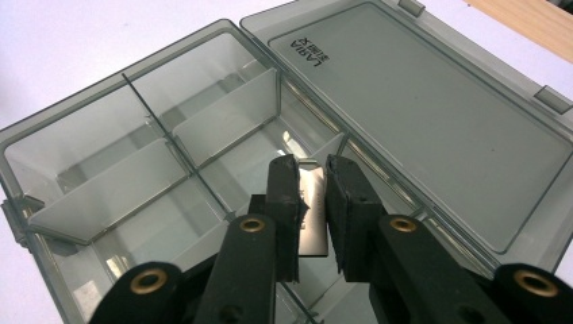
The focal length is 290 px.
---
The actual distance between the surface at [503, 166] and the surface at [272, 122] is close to 13.9 cm.
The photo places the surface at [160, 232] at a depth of 15.3 cm.
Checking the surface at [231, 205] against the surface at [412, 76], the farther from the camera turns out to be the surface at [412, 76].
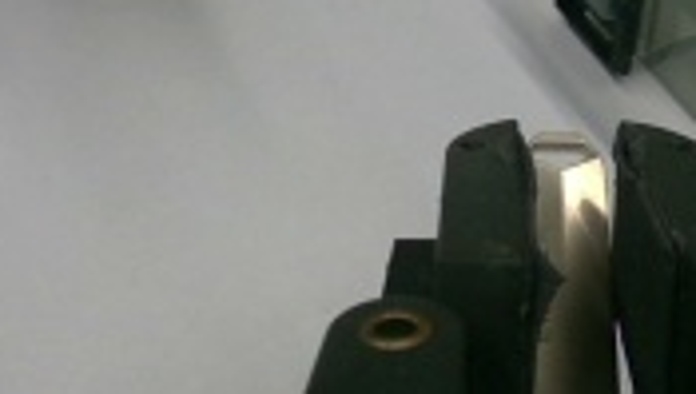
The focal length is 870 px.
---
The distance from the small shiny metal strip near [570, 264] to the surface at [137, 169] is 13.2 cm.
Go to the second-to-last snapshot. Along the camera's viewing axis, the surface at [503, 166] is 17.0 cm out.
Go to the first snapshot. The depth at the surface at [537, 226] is 15.2 cm.
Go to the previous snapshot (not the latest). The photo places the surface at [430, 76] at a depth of 19.9 cm.
